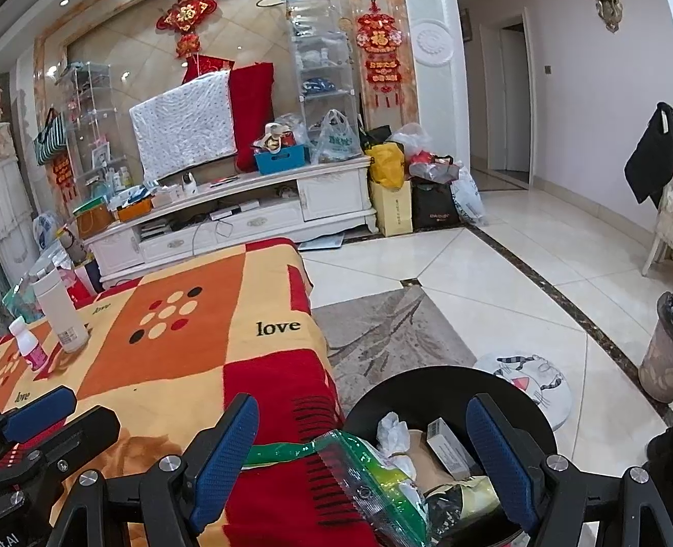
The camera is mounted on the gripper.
Which object lies further away from the lens, the dark packet at pixel (463, 500) or the black bin at pixel (458, 374)? the black bin
When you look at this picture and think about how far things are from the camera, which would you say is nearer, the cat-print mat at pixel (529, 380) or the spot at (259, 204)? the cat-print mat at pixel (529, 380)
The crumpled tissue at pixel (394, 426) — depth (m)? 0.317 metres
What's the depth to the spot at (587, 152) (m)? 1.950 metres
The spot at (305, 67) vs the small box at pixel (450, 443): is the first one nearer the camera? no
